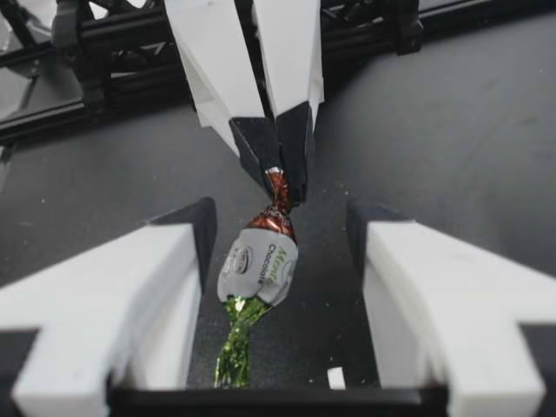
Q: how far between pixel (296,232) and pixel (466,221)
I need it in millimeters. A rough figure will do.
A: Approx. 128 mm.
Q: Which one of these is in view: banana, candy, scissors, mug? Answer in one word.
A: Candy
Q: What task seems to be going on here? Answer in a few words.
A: Passing a sweet between two grippers
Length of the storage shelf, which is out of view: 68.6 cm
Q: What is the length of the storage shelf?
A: The storage shelf is 68.6 cm long.
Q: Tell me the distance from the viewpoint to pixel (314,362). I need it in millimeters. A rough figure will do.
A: Approx. 362 mm.
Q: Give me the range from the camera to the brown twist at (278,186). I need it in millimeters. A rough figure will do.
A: Approx. 171 mm.
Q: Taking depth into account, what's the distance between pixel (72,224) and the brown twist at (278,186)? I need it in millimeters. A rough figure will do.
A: Approx. 381 mm.
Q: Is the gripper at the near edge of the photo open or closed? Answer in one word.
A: Open
